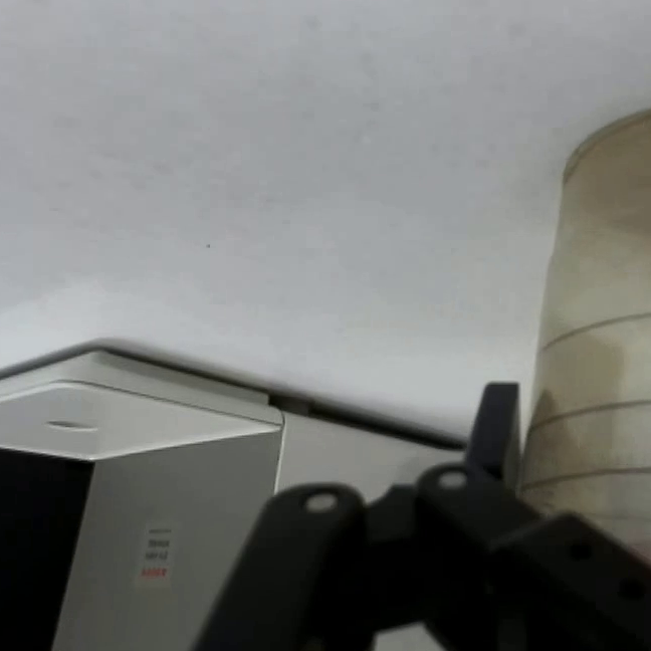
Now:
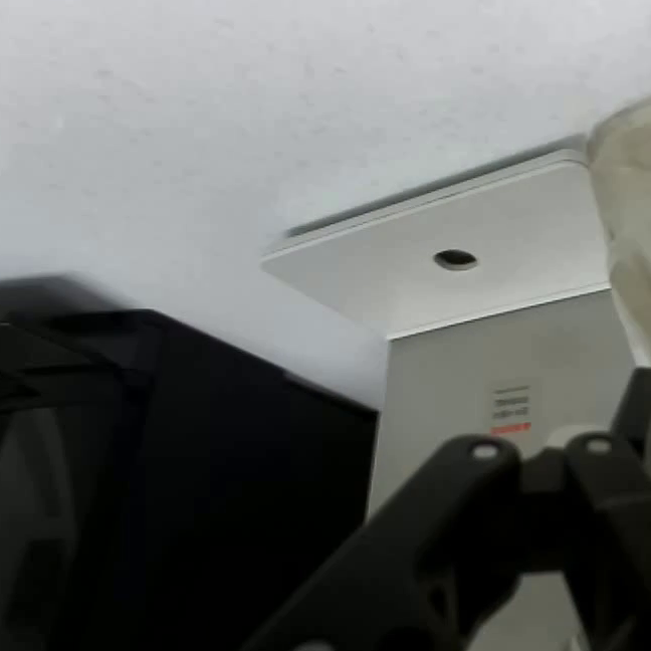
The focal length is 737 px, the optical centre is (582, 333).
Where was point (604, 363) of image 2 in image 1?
[220, 518]
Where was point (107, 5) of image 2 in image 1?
out of view
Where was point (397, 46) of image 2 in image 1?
out of view
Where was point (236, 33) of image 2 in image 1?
out of view
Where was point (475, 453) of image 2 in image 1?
on the gripper
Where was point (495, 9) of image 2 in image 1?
out of view
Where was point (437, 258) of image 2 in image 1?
[50, 425]
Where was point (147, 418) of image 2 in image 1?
out of view
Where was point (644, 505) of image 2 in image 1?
on the gripper
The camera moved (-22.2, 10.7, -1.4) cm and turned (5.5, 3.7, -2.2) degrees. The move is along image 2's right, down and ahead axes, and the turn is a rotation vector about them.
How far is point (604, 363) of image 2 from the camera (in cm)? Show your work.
Match in image 1: (220, 518)
Lens distortion: small
With the camera's turn undone = (220, 518) rotated by (-5.5, -3.7, 2.2) degrees = (138, 587)
Parallax in x = 138 - 604 = -466 px
Pixels from centre = 138 - 582 = -444 px
Depth = (focal length × move right - pixels from centre × move ahead) / parallax = (737 × (-22.2) - (-444) × (-1.4)) / (-466) = (-16361.4 - 621.6) / (-466) = -16983 / (-466) = 36.4 cm
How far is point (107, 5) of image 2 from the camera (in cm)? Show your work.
Match in image 1: out of view, so can't triangulate
Depth ≈ 25.3 cm
